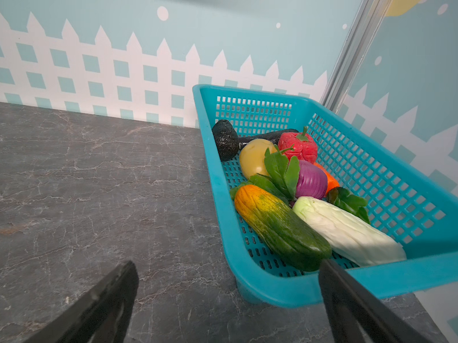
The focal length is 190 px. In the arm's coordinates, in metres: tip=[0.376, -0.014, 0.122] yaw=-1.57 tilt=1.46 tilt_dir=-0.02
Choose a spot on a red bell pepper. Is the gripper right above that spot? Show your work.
Red bell pepper: pixel (299, 145)
Spot straight below the gripper: below the image
Gap right in the image ≈ 0.129 m
Gap up in the image ≈ 0.230 m
Image right, in the arm's axes = (cos(yaw), sin(yaw)) = (cos(-1.57), sin(-1.57)) = (0.001, -1.000)
Image up, in the arm's axes = (-sin(yaw), cos(yaw)) = (1.000, 0.001)
Move = gap right * image right + gap up * image up = 0.129 * (0.001, -1.000) + 0.230 * (1.000, 0.001) = (0.230, -0.129) m
New position = tip + move = (0.376, -0.014) + (0.230, -0.129) = (0.606, -0.143) m
Distance to move = sqrt(0.230^2 + (-0.129)^2) = 0.264 m
Lined up (within 0.02 m)? 0.264 >= 0.02, so no
